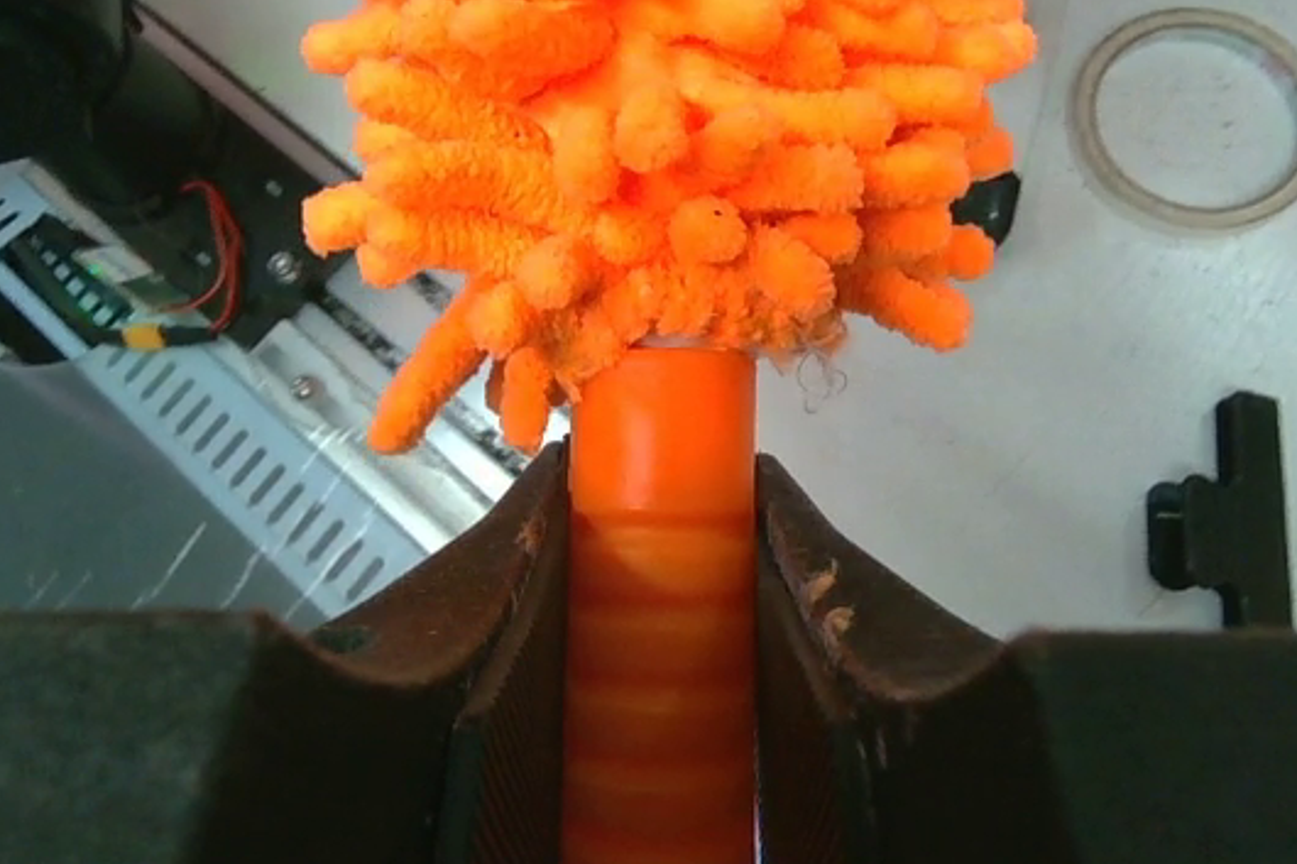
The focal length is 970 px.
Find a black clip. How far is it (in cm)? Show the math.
Location: (1215, 532)
Edges: (1148, 517), (1282, 509)
Size in pixels = √((1282 − 1148)² + (517 − 509)²) = 134 px
Actual size ≈ 4.2 cm
Distance from the camera = focal length × actual size / size in pixels = 970 × 4.2 / 134 = 30.4 cm
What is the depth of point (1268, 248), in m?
0.352
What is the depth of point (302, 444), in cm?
36.7
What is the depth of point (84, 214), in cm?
40.6
